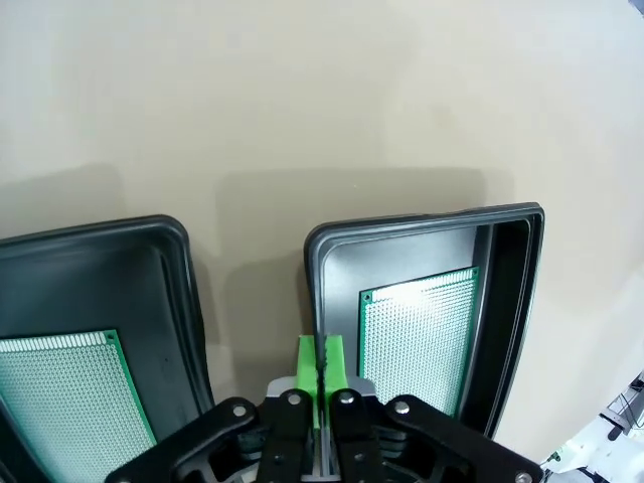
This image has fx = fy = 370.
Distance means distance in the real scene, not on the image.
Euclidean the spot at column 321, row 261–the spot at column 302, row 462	6.6 cm
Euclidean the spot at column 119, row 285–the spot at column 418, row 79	16.4 cm
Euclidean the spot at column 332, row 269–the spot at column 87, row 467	18.0 cm
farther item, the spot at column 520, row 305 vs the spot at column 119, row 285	the spot at column 520, row 305
